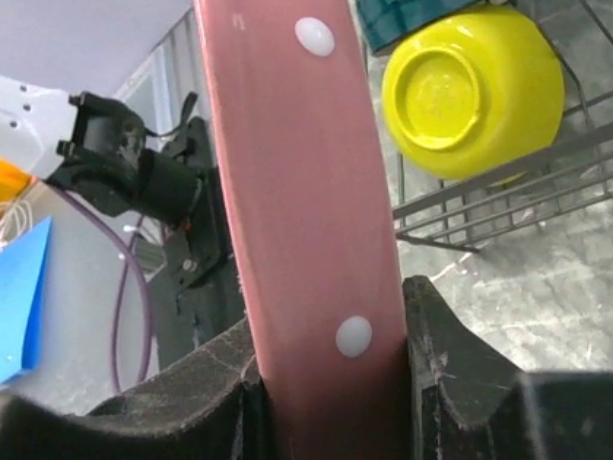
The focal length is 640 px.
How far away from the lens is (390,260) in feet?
0.318

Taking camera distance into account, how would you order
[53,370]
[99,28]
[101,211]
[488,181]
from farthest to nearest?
[99,28] → [53,370] → [101,211] → [488,181]

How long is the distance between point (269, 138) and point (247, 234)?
0.045ft

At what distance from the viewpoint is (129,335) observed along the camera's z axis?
67.3 centimetres

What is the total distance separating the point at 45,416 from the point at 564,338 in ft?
1.147

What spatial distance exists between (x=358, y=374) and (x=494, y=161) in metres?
0.278

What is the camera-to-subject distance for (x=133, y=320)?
2.218ft

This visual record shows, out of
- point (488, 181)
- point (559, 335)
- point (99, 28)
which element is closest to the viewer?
point (488, 181)

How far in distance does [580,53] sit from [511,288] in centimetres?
16.3

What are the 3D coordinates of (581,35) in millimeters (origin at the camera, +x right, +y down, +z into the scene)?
(184, -130, 399)

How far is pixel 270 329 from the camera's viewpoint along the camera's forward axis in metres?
0.089

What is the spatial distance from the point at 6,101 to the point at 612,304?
1.546 feet

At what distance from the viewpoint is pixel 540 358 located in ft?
1.157

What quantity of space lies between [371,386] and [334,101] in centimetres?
4.3

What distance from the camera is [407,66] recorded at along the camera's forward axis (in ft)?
1.171

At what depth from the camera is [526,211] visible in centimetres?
39.0

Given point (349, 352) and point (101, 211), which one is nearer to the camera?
point (349, 352)

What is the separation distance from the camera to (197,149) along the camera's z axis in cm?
68.4

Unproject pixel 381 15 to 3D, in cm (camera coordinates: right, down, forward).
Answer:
(4.5, -12.7, 36.7)

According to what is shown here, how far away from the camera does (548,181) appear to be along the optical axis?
1.258 ft

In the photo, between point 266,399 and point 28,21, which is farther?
point 28,21

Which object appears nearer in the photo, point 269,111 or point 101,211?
point 269,111

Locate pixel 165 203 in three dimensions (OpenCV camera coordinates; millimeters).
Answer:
(-131, -25, 621)
